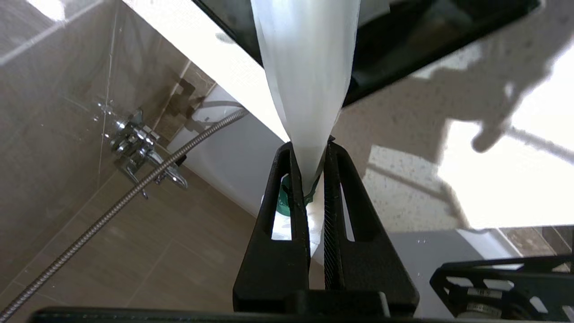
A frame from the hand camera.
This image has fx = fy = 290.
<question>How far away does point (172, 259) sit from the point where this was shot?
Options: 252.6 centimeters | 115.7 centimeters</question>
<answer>115.7 centimeters</answer>
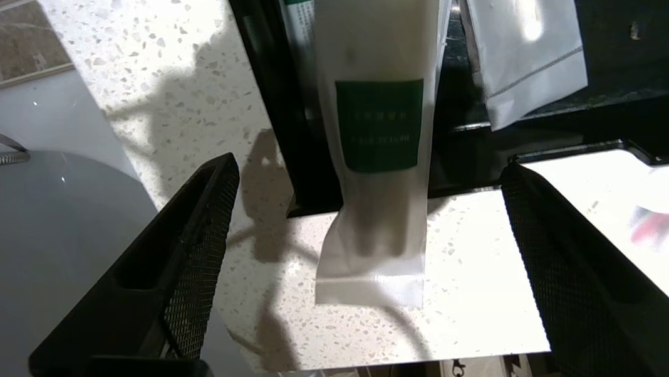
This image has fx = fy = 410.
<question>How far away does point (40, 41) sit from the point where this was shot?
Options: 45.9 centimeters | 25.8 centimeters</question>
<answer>45.9 centimeters</answer>
